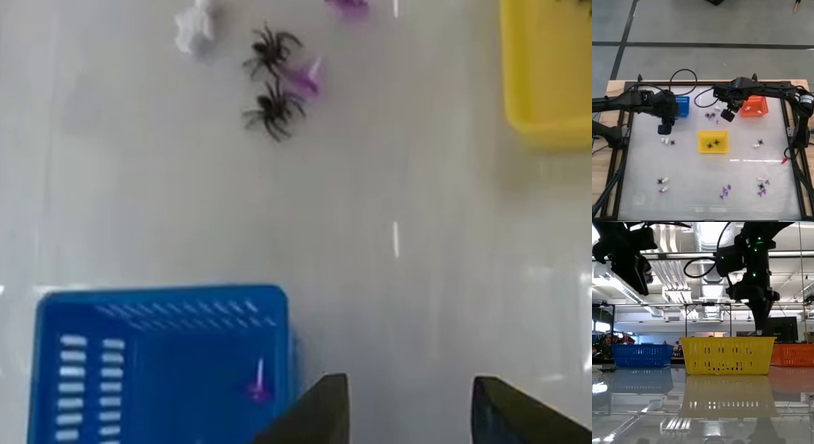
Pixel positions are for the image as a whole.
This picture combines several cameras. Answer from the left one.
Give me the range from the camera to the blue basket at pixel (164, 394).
29.6cm
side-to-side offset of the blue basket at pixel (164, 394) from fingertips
10.8cm left
